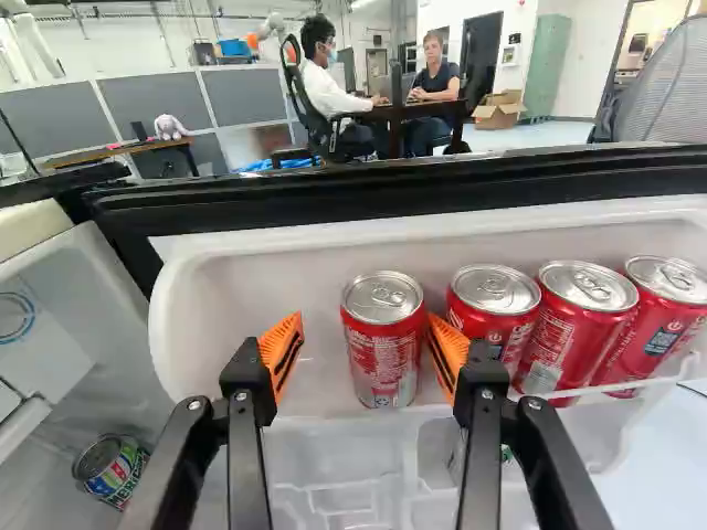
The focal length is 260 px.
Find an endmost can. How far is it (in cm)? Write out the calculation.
Pixel: (383, 347)
Edges: (347, 345), (425, 334)
Size in pixels = sqrt((425 - 347)^2 + (345 - 334)^2) = 79 px
Real size ≈ 5.3 cm
Depth = focal length * real size / size in pixels = 260 * 5.3 / 79 = 17.4 cm
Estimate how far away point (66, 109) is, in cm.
213.9
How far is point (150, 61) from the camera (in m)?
5.834
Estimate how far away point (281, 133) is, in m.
3.320
